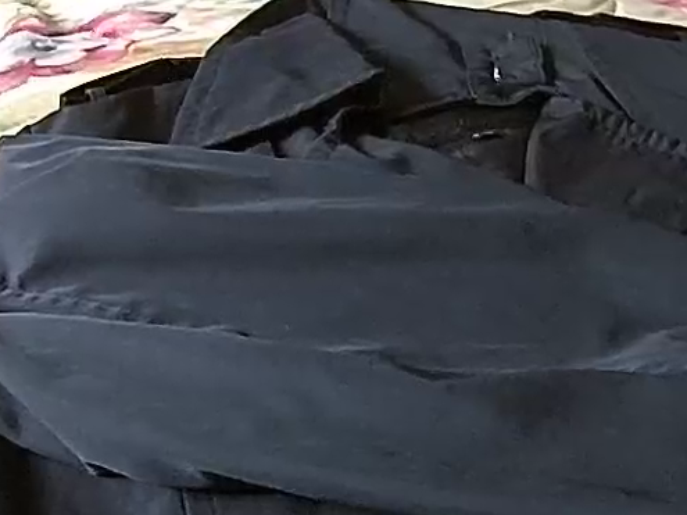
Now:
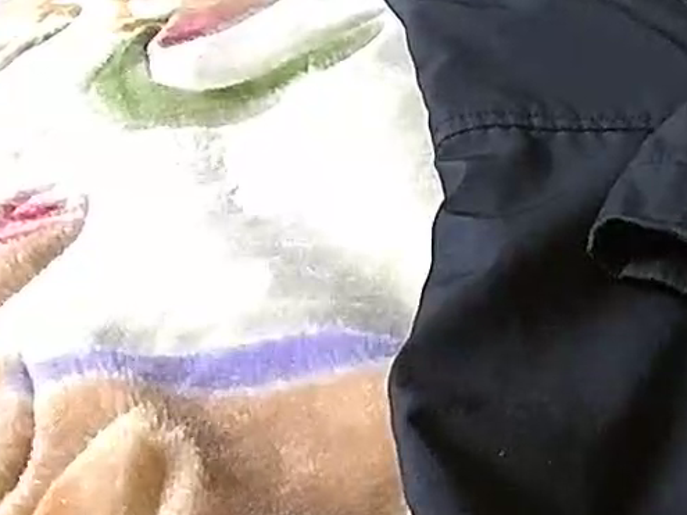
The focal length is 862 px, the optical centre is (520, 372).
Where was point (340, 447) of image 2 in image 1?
out of view
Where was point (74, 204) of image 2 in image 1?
out of view
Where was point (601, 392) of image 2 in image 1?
out of view
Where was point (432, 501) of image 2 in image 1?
out of view
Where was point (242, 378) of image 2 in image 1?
out of view
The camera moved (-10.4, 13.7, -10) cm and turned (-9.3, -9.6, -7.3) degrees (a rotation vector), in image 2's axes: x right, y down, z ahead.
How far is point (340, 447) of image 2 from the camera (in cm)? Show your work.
Match in image 1: out of view, so can't triangulate
Depth by eye ≈ 15.2 cm
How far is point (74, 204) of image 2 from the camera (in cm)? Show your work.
Match in image 1: out of view, so can't triangulate
Depth by eye ≈ 21.9 cm
